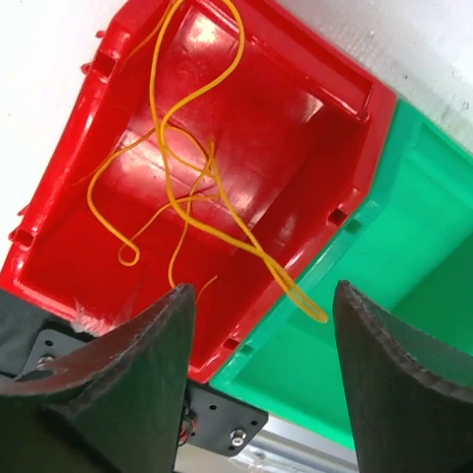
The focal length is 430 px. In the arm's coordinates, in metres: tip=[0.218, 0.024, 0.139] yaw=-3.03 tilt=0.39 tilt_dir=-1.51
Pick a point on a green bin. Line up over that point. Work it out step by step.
Green bin: pixel (439, 247)
Spot straight below the gripper: (260, 173)
Error right in the picture ≈ 0.120 m
Error up in the picture ≈ -0.053 m
Picture right, in the arm's axes = (cos(yaw), sin(yaw)) = (cos(-3.03), sin(-3.03)) = (-0.994, -0.111)
Picture up, in the arm's axes = (-sin(yaw), cos(yaw)) = (0.111, -0.994)
Move = error right * picture right + error up * picture up = 0.120 * (-0.994, -0.111) + (-0.053) * (0.111, -0.994) = (-0.125, 0.039) m
Goal = tip + move = (0.218, 0.024) + (-0.125, 0.039) = (0.093, 0.063) m
Length of the move = sqrt((-0.125)^2 + 0.039^2) = 0.131 m
Lined up already (within 0.02 m)? 0.131 >= 0.02, so no
